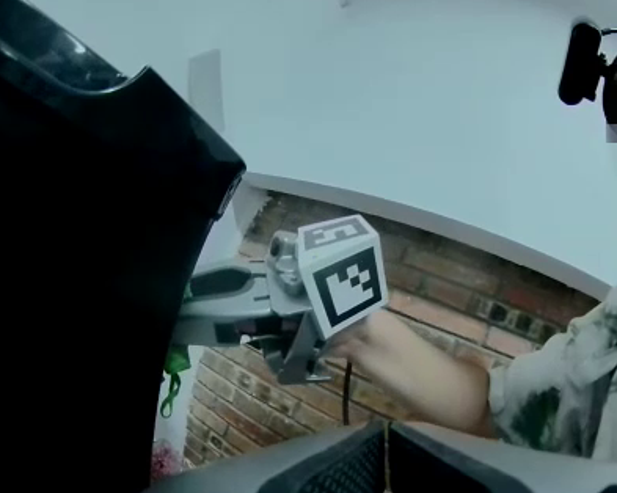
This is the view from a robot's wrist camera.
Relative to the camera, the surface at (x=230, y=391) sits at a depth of 61 cm.
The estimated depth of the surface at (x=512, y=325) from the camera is 37 cm.
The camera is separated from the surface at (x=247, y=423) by 55 cm.
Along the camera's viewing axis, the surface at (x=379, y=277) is 18 cm out.
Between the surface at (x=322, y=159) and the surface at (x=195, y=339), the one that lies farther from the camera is the surface at (x=322, y=159).
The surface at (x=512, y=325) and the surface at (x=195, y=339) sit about 58 cm from each other.
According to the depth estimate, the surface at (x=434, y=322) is 45 cm from the camera.
